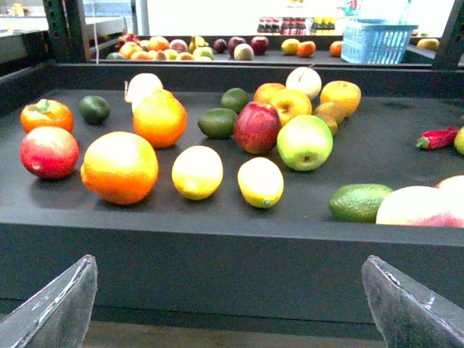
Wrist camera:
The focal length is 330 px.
[request] Suppose you tipped the photo onto its side so its top edge faced right. Which of the green apple or the avocado would sit nearer the right edge?
[reply] The green apple
[request] From the camera's view, which side of the gripper, right or left, is opposite the side the green apple is on?
[reply] Left
[request] If a hook dragged the avocado horizontally until it lined up with the picture's centre, would it move right or left?
[reply] Left
[request] Mirror this picture across its vertical midline: is the green apple now right or left of centre?
[reply] Left
[request] To hide the avocado, which half of the photo should you cover, the left or right?
[reply] Right
